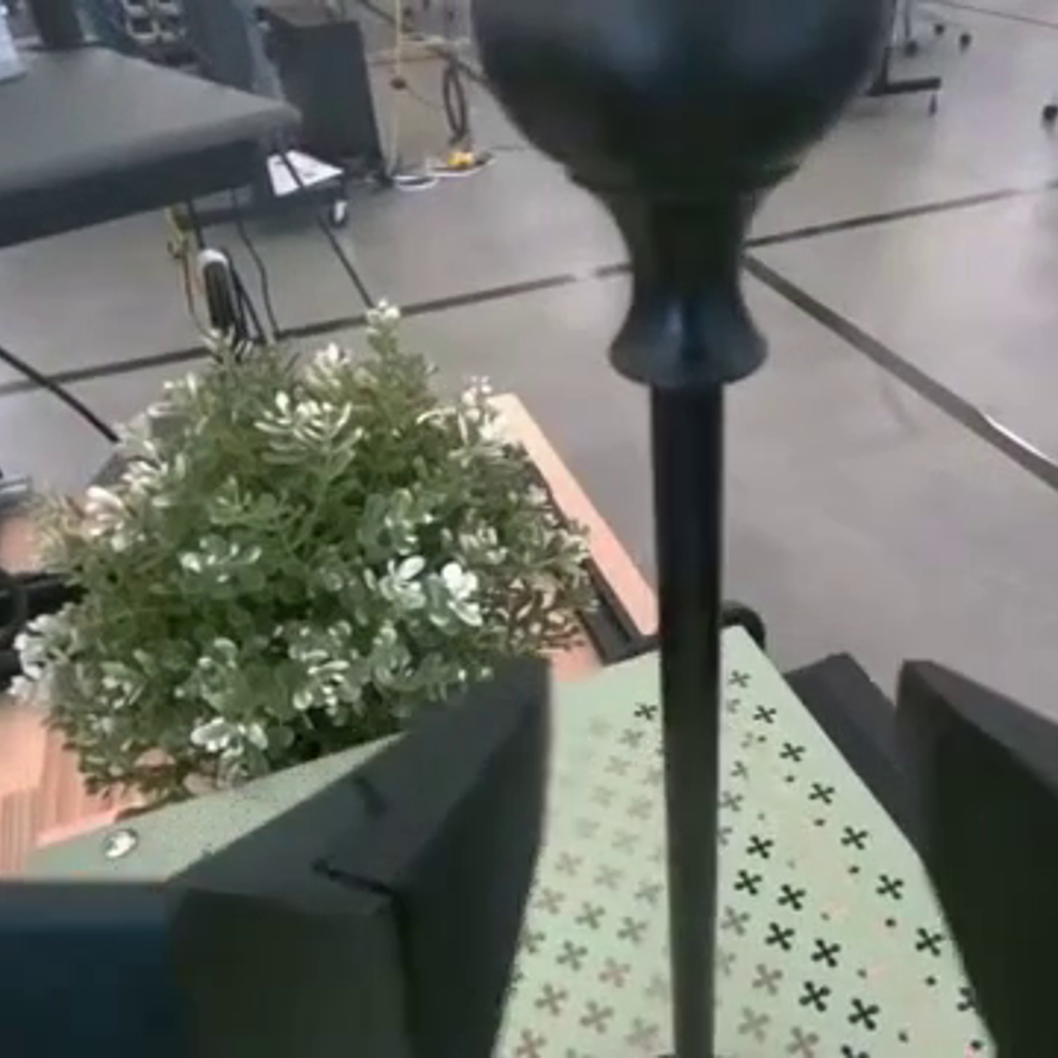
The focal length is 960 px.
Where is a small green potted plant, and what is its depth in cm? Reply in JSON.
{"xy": [324, 553], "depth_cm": 28.7}
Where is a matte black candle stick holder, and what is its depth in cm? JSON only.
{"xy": [677, 92], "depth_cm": 6.3}
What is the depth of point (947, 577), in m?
1.824
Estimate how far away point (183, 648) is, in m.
0.284
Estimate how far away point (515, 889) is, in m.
0.089
